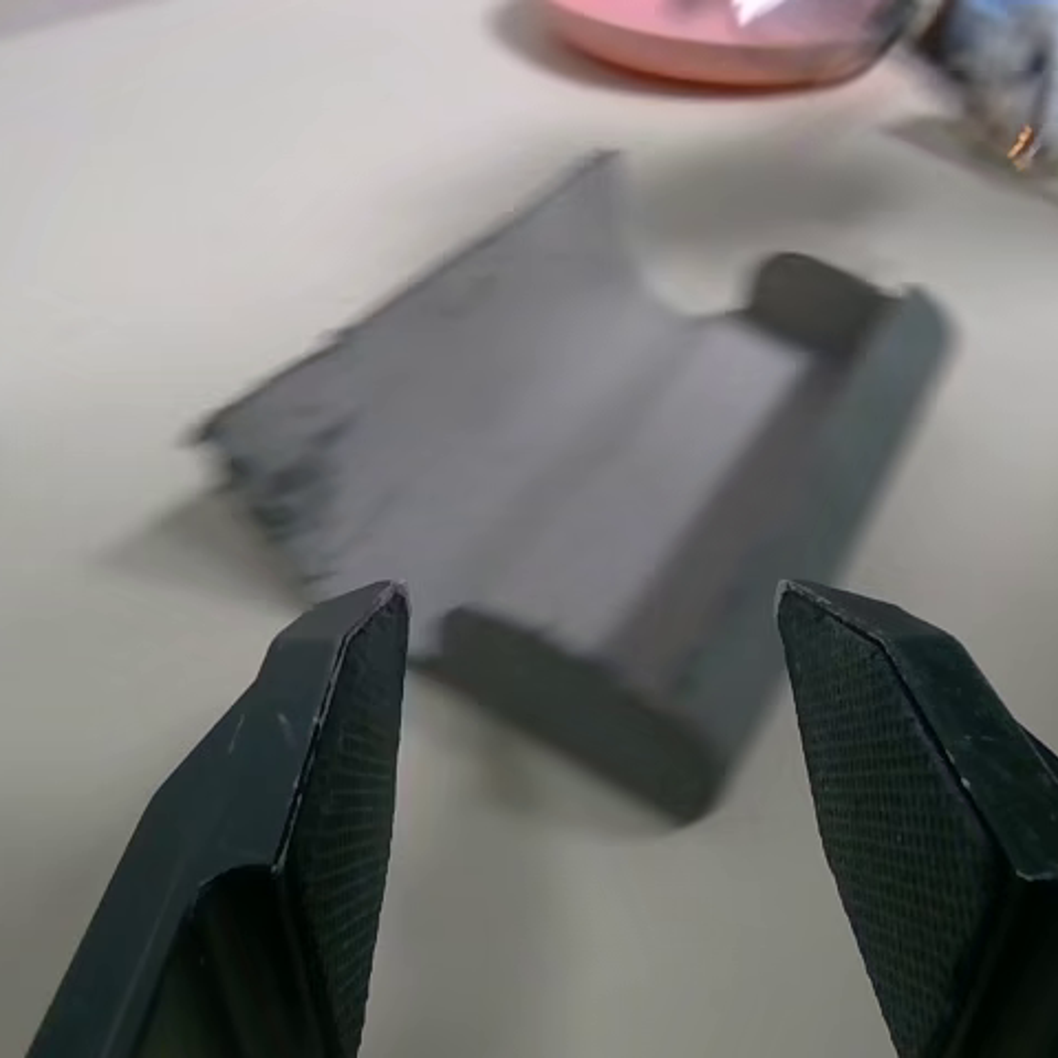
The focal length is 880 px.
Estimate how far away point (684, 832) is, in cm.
14.3
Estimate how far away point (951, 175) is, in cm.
34.2
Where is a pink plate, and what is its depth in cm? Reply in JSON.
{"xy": [702, 54], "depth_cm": 37.4}
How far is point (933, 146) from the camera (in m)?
0.362
